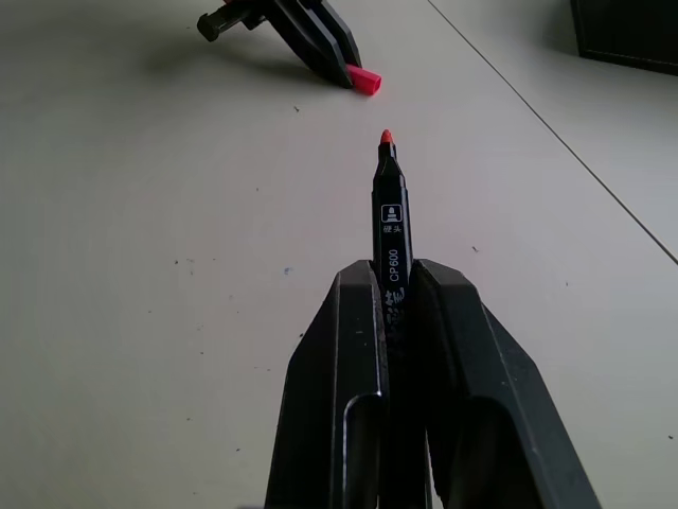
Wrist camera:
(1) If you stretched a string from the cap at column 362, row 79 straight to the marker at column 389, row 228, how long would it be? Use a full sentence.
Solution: A string stretched from the cap at column 362, row 79 to the marker at column 389, row 228 would measure 0.221 meters.
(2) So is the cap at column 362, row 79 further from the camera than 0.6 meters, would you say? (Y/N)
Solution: N
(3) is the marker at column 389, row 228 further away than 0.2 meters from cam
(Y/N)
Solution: N
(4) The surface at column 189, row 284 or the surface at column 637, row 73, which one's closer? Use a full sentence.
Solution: Between the surface at column 637, row 73 and the surface at column 189, row 284, the one more in the foreground is the surface at column 189, row 284.
